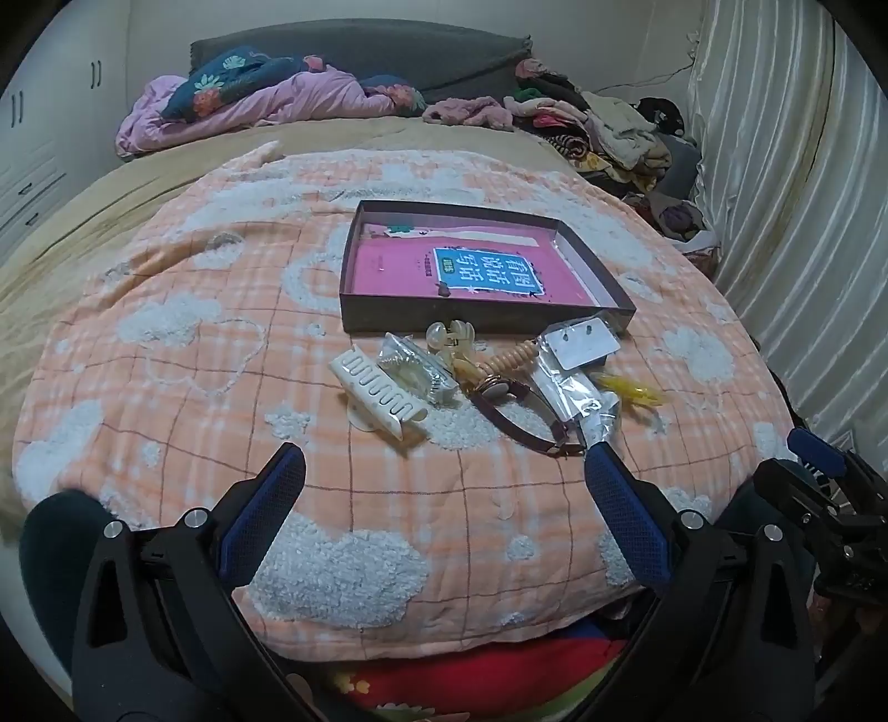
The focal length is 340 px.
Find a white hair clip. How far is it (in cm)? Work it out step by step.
Pixel: (380, 392)
Edge pixels: (363, 407), (388, 376)
Apparent size = sqrt((388 - 363)**2 + (407 - 376)**2) = 40 px
Actual size ~ 2.8 cm
Depth = focal length * actual size / apparent size = 340 * 2.8 / 40 = 23.8 cm
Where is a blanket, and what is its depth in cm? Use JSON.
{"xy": [221, 345], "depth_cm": 25.8}
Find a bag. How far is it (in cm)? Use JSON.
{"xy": [580, 345], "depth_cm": 28.5}
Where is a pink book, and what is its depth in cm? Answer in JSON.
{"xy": [477, 275], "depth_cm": 38.5}
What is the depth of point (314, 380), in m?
0.257
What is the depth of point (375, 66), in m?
1.433
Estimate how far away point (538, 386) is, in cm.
29.2
